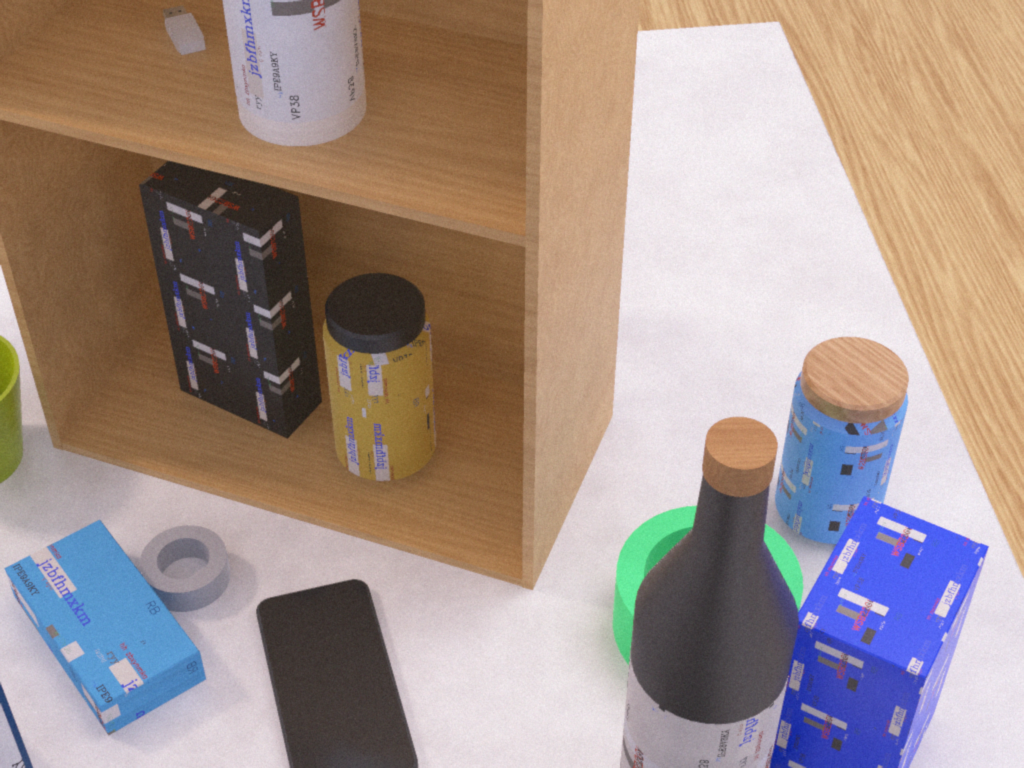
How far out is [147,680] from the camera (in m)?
0.916

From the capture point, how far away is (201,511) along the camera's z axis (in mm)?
1041

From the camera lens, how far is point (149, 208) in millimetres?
992

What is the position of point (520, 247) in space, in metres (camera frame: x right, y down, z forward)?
(0.005, -0.086, 1.026)

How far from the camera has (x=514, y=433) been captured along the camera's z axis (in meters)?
1.080

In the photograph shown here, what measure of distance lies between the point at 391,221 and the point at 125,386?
22.3cm

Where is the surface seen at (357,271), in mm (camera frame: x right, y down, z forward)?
(-104, -76, 1094)

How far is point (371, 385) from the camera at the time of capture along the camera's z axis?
981 millimetres

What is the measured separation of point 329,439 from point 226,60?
27.7cm

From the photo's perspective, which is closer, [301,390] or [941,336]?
[301,390]

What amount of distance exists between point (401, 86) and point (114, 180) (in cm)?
25.8

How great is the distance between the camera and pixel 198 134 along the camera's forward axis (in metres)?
0.860

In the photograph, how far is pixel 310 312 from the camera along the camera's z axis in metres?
1.040

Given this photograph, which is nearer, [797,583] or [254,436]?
[797,583]

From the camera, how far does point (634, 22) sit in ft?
2.868

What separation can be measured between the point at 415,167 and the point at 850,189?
1.770ft

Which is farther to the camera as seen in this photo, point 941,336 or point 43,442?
point 941,336

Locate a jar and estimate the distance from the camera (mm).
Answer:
(380,376), 976 mm

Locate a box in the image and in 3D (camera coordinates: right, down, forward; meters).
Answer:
(105, 626), at (-0.235, 0.140, 0.941)
